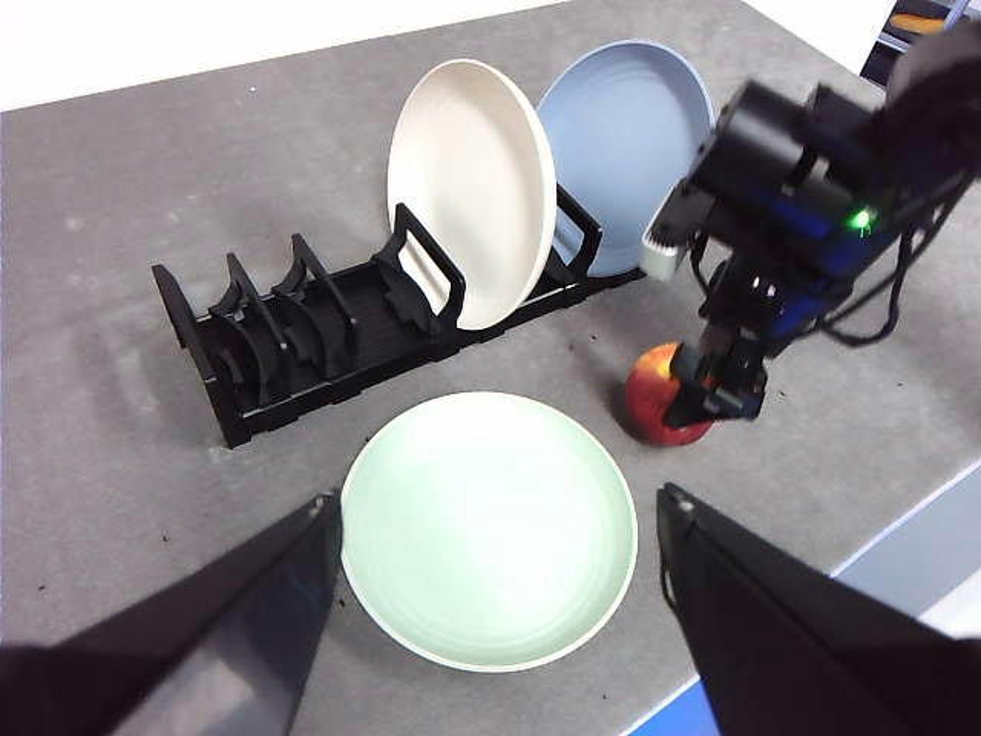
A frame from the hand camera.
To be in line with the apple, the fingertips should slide 11.1 cm to the right.
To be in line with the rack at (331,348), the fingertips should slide 13.2 cm to the left.
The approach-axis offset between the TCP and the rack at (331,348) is 39.5 cm.
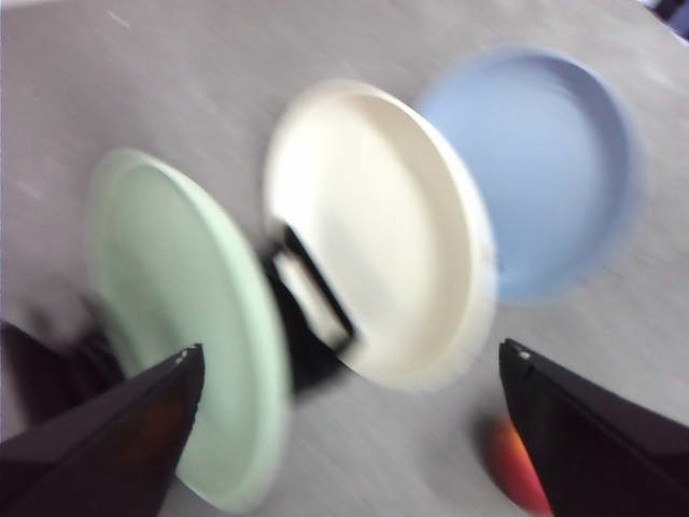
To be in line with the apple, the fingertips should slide 11.6 cm to the right.
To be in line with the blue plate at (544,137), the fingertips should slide 15.5 cm to the right.
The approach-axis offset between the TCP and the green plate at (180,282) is 14.8 cm.
